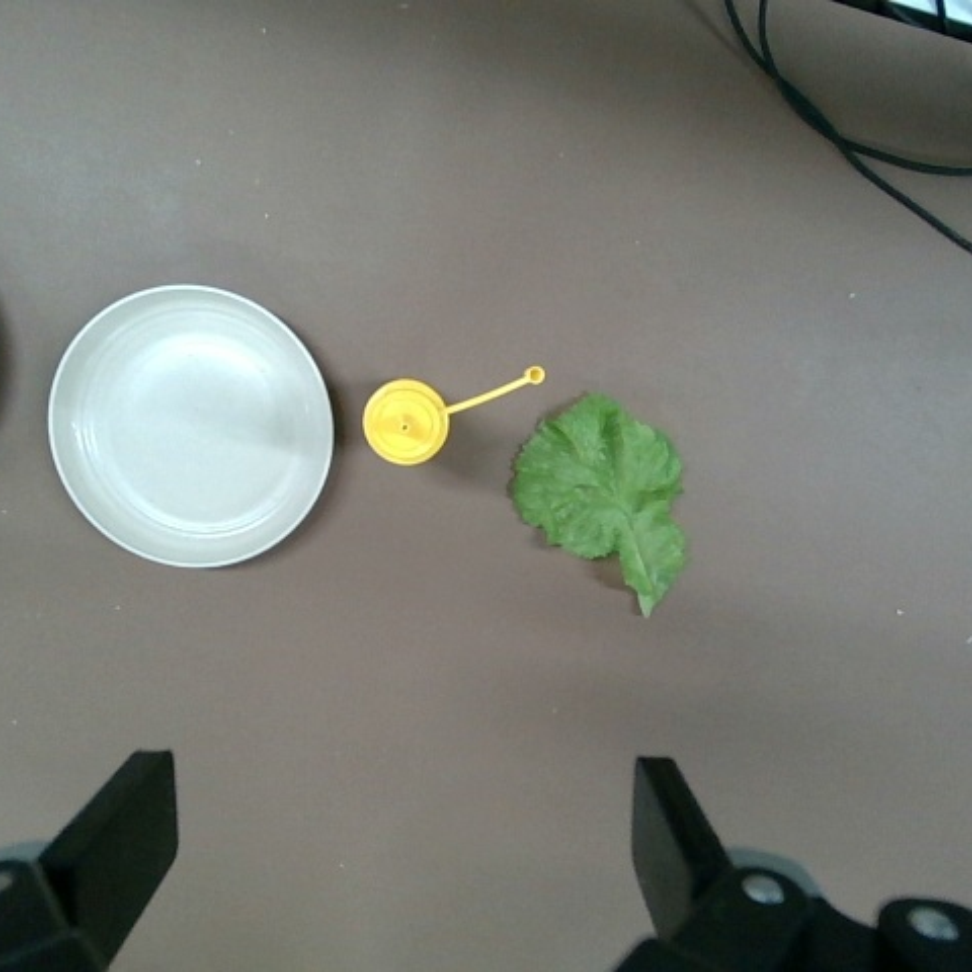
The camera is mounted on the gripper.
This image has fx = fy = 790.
left/right + up/down from the gripper axis to the green lettuce leaf at (600,474) Answer: 11.6 cm right; 2.2 cm up.
Would moving the gripper 25 cm in its pointing direction leave it still before the green lettuce leaf at (600,474)? True or false? Answer: True.
